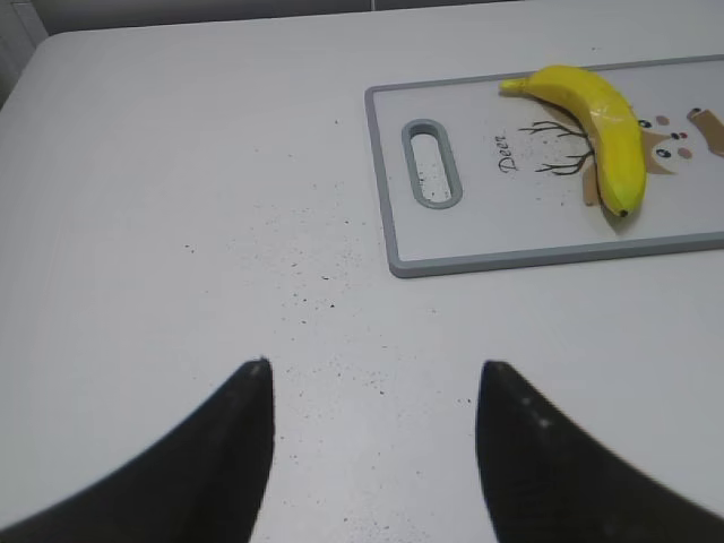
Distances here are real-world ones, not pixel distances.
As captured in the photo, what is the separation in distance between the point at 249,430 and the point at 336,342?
0.283 m

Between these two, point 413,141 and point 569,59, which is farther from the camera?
point 569,59

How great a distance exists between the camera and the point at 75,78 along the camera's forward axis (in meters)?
0.587

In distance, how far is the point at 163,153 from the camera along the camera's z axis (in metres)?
0.508

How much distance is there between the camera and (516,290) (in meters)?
0.400

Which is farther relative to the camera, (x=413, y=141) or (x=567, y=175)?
(x=413, y=141)

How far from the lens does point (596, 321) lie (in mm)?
381

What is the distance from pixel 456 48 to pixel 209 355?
41.4cm

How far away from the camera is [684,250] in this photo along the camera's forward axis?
0.415 m

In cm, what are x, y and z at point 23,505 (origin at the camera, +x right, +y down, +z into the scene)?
(-19.7, 14.4, 32.0)

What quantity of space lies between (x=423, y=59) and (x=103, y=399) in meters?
0.437

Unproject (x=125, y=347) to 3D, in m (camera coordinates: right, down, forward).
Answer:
(-0.165, 0.064, 0.383)

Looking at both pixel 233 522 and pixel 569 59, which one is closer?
pixel 233 522

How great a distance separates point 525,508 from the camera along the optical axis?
0.296 feet

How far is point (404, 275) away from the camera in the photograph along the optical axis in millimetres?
410

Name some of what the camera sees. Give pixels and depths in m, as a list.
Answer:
- cutting board (453,243): 0.421 m
- plastic banana (602,126): 0.451 m

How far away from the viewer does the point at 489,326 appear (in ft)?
1.254

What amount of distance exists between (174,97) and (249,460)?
527 mm
